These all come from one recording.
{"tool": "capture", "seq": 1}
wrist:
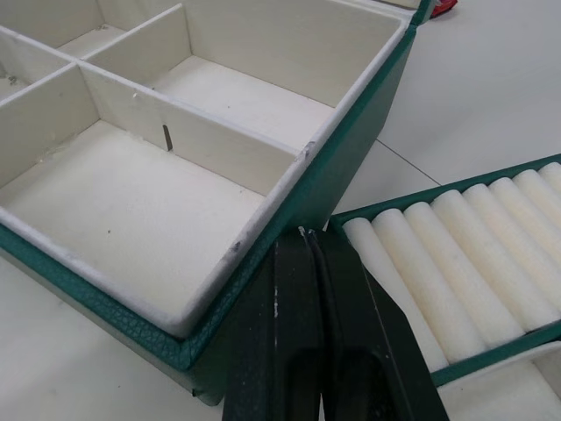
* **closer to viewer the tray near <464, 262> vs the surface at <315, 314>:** The surface at <315, 314>.
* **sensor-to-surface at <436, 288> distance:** 126 mm.
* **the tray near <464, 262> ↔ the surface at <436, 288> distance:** 19 mm.
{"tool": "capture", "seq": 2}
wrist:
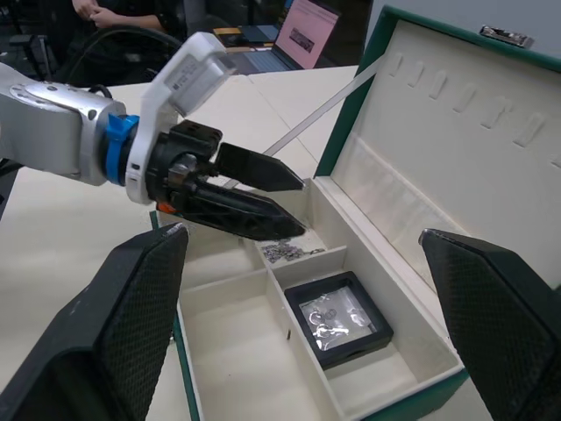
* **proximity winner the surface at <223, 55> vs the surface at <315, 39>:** The surface at <223, 55>.
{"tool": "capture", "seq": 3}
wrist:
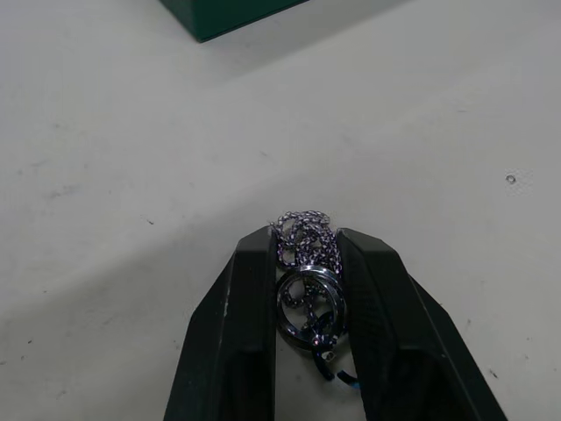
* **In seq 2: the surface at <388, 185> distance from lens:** 309 mm.
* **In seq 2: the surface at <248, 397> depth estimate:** 251 mm.
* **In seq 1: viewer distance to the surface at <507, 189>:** 157 mm.
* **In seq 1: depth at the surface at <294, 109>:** 213 mm.
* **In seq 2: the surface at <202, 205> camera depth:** 213 mm.
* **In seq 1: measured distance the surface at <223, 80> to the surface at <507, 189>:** 177 mm.
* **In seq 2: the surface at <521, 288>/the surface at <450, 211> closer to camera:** The surface at <521, 288>.
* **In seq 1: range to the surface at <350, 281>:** 67 mm.
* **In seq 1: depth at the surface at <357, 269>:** 71 mm.
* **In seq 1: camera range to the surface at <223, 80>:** 228 mm.
